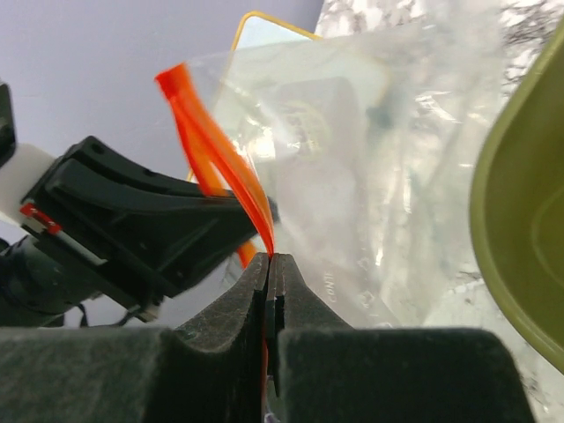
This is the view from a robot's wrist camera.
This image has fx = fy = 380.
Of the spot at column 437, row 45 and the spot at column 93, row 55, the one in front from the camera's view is the spot at column 437, row 45.
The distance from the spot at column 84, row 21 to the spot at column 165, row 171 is 25.6 centimetres.
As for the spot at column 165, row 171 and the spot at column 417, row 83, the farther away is the spot at column 165, row 171.
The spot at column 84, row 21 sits 57.6 centimetres from the camera.
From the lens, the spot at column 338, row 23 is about 62.5 centimetres away.
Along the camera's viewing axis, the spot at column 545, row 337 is 14.1 centimetres out.
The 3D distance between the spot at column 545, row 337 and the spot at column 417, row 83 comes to 36.9 centimetres.
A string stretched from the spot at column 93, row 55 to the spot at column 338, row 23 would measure 39.1 centimetres.
